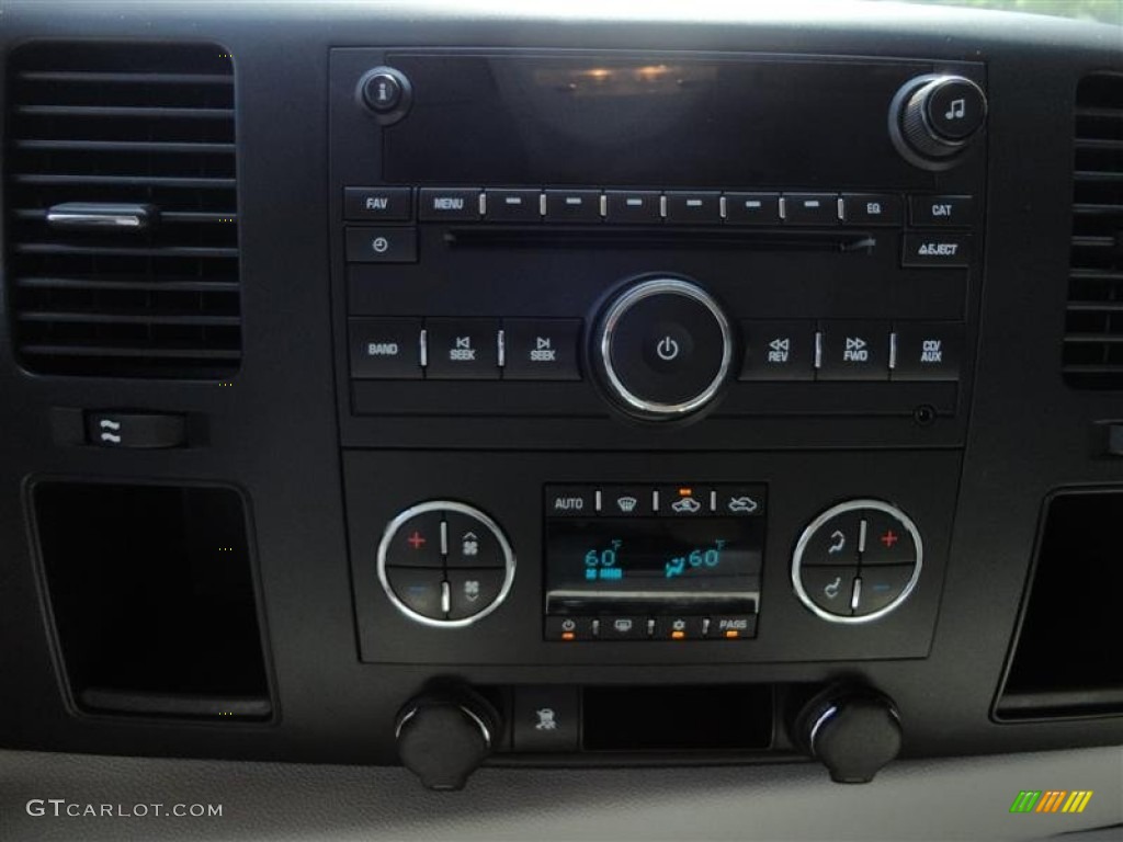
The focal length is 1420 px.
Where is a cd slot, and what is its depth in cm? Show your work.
Pixel: (664, 238)
Edges: (445, 235), (876, 241)
Size in pixels = √((876 − 445)² + (241 − 235)²) = 431 px
Actual size ≈ 12.3 cm
Depth = focal length × actual size ÷ size in pixels = 1420 × 12.3 ÷ 431 = 40.5 cm
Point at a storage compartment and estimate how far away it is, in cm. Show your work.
Pixel: (154, 598)
Edges: (76, 482), (233, 716)
Size in pixels = √((233 − 76)² + (716 − 482)²) = 282 px
Actual size ≈ 9.3 cm
Depth = focal length × actual size ÷ size in pixels = 1420 × 9.3 ÷ 282 = 46.8 cm
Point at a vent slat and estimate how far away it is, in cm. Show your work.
Pixel: (123, 249)
Edges: (12, 247), (237, 253)
Size in pixels = √((237 − 12)² + (253 − 247)²) = 225 px
Actual size ≈ 6.5 cm
Depth = focal length × actual size ÷ size in pixels = 1420 × 6.5 ÷ 225 = 41.0 cm
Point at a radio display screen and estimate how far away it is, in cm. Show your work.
Pixel: (643, 121)
Edges: (382, 134), (885, 115)
Size in pixels = √((885 − 382)² + (134 − 115)²) = 503 px
Actual size ≈ 14.2 cm
Depth = focal length × actual size ÷ size in pixels = 1420 × 14.2 ÷ 503 = 40.1 cm
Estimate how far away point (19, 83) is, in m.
0.41
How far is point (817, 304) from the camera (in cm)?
40.8
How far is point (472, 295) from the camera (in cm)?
40.3
